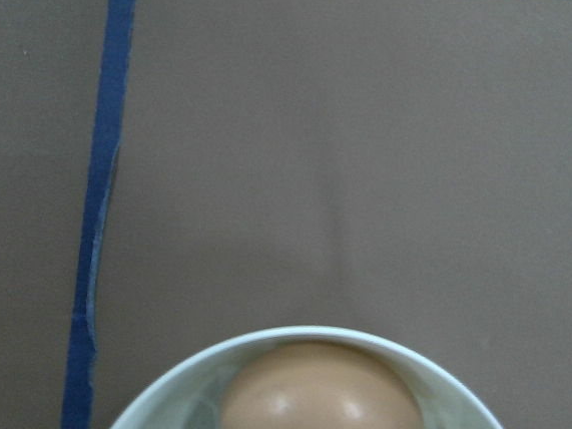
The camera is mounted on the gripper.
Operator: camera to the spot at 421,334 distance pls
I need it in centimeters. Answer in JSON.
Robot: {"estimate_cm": 16.7}
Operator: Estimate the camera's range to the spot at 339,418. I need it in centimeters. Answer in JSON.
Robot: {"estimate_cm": 12.9}
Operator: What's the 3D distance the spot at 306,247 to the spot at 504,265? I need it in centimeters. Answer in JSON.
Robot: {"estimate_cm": 7.3}
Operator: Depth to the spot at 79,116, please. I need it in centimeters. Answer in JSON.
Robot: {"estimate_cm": 17.2}
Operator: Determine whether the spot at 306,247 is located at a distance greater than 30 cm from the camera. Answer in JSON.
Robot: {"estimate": false}
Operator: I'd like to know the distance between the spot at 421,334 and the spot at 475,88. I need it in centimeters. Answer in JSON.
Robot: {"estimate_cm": 9.4}
